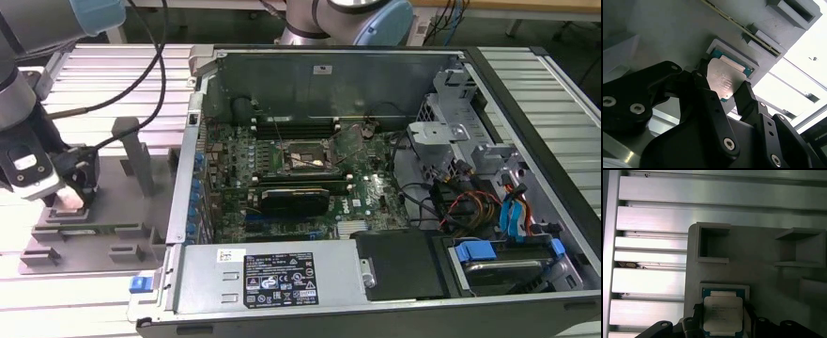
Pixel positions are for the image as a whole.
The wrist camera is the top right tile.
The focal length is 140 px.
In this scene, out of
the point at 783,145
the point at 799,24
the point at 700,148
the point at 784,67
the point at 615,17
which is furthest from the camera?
the point at 784,67

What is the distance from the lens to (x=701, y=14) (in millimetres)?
133

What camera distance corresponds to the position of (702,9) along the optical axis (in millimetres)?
130

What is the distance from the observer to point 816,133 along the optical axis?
125.6cm

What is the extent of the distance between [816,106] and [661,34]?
0.741 feet

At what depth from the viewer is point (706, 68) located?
128 mm

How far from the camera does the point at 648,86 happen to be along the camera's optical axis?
7.8cm

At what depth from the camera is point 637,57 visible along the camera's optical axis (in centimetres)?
15.8

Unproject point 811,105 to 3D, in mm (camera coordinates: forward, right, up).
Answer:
(197, 140, -32)

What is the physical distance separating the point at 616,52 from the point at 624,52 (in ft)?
0.05

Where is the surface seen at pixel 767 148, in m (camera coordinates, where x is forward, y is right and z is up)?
(0.069, 0.027, -0.033)

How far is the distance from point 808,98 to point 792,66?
63mm

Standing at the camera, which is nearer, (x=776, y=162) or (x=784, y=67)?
(x=776, y=162)

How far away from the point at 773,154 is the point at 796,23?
11.0 cm

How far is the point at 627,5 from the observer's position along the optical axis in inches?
5.13

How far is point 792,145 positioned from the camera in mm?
89

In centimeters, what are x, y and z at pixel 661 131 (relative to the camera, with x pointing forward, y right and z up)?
(23.6, -9.1, -8.2)

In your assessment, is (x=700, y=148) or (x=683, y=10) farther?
(x=683, y=10)

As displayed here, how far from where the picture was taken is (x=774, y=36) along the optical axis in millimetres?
141

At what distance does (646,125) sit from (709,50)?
9.5cm

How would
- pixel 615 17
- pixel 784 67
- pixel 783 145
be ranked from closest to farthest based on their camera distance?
pixel 783 145 → pixel 615 17 → pixel 784 67

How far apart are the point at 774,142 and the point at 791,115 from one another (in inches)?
6.25

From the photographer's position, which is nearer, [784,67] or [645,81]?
[645,81]
